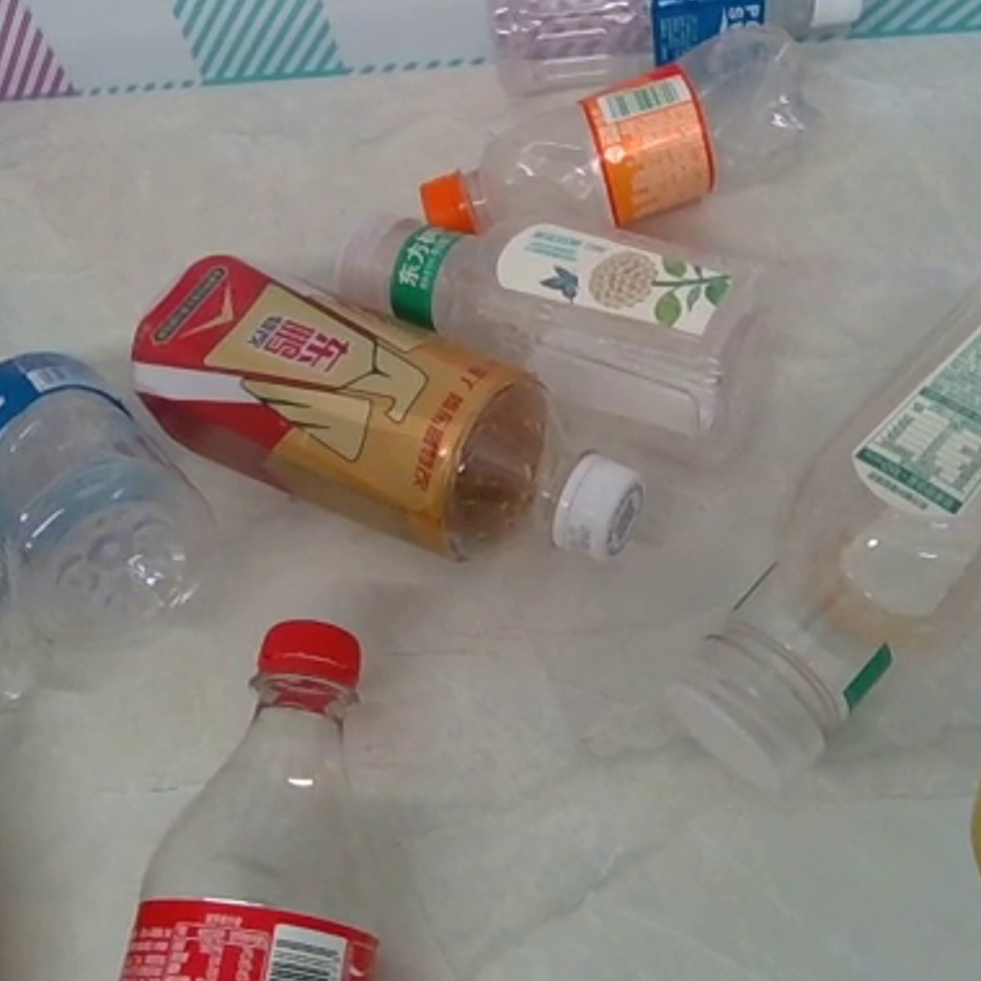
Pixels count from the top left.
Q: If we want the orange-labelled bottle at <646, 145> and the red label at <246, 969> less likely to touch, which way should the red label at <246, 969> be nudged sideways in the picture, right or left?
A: left
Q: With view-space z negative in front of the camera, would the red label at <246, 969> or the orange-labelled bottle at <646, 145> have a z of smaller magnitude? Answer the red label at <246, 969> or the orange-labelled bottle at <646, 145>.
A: the red label
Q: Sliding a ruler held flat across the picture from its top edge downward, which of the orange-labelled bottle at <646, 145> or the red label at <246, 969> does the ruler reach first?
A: the orange-labelled bottle
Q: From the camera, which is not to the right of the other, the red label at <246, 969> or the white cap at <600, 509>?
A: the red label
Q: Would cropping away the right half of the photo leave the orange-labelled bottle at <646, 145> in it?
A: no
